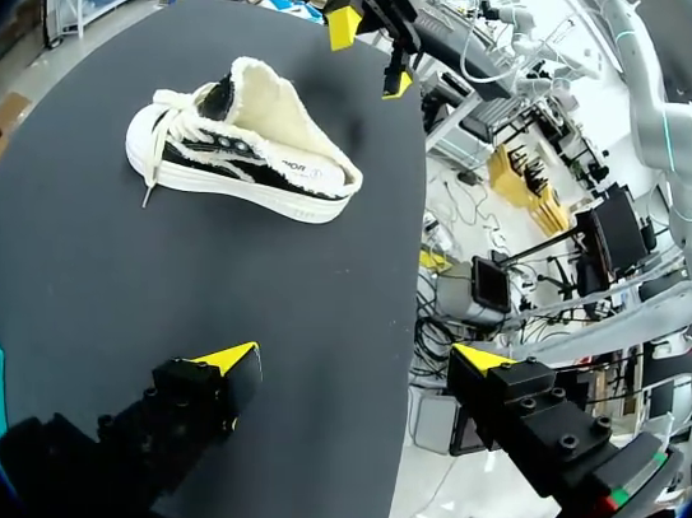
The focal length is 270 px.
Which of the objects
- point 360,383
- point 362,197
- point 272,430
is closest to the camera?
point 272,430

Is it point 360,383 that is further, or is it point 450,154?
point 450,154

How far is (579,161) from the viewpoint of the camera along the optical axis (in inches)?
152.24

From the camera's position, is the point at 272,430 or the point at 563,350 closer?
the point at 272,430

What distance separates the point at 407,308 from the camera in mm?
298

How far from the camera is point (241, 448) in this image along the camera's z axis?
0.593ft

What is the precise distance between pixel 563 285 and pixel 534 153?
138.8cm

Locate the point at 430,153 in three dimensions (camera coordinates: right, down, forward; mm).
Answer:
(572, -724, 1682)

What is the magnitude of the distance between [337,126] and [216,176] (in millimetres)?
199

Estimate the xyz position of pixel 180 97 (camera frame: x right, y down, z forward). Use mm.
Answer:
(-151, -144, 176)

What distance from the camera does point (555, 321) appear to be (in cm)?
171.4

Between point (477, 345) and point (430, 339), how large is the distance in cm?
21.9

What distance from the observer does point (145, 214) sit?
0.690 feet

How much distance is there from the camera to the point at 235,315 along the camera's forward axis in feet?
0.727

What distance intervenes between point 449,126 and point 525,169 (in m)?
1.066

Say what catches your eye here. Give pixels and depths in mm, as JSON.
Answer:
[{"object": "sneaker", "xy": [245, 145], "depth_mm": 181}]

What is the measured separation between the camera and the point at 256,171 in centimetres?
21.4

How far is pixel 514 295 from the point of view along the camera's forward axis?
104.1cm
